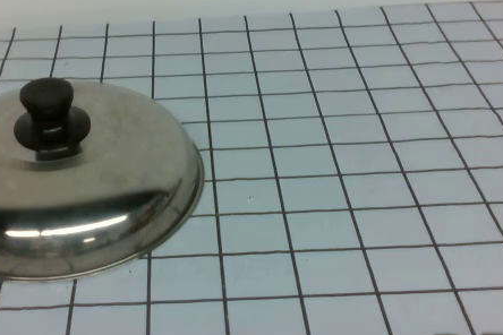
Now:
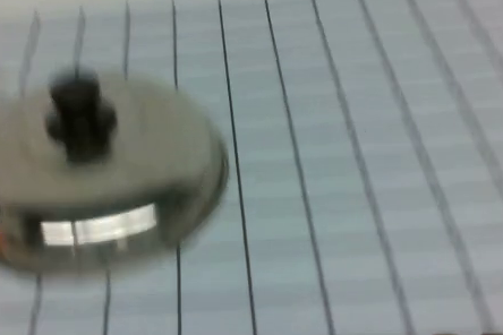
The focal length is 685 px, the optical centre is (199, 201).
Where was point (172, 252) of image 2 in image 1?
[143, 260]
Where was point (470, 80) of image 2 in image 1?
[449, 108]
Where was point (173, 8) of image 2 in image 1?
[153, 30]
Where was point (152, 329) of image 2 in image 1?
out of view
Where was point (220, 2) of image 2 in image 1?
[200, 26]
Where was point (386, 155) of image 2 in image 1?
[366, 174]
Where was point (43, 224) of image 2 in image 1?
[7, 228]
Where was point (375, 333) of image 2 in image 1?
out of view
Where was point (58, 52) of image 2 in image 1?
[34, 67]
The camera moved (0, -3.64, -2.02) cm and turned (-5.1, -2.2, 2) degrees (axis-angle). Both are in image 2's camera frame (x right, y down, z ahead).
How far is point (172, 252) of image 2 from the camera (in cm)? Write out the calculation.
Same point in image 1: (143, 260)
Lens distortion: small
Corrected for the turn = (143, 260) rotated by (5.1, 2.2, -2) degrees = (171, 200)
Disparity in y = 200 − 252 = -52 px
Pixels from centre = 200 − 201 = -1 px
Depth = (focal length × move down − pixels from centre × move ahead) ÷ disparity = (685 × (-3.64) − (-1) × (-2.02)) ÷ (-52) = (-2493.4 − 2.02) ÷ (-52) = -2495.42 ÷ (-52) = 48.0 cm
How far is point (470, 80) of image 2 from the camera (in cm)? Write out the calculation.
Same point in image 1: (449, 108)
Lens distortion: small
Corrected for the turn = (449, 108) rotated by (5.1, 2.2, -2) degrees = (479, 34)
Disparity in y = 34 − 80 = -46 px
Pixels from centre = 34 − 201 = -167 px
Depth = (focal length × move down − pixels from centre × move ahead) ÷ disparity = (685 × (-3.64) − (-167) × (-2.02)) ÷ (-46) = (-2493.4 − 337.34) ÷ (-46) = -2830.74 ÷ (-46) = 61.5 cm
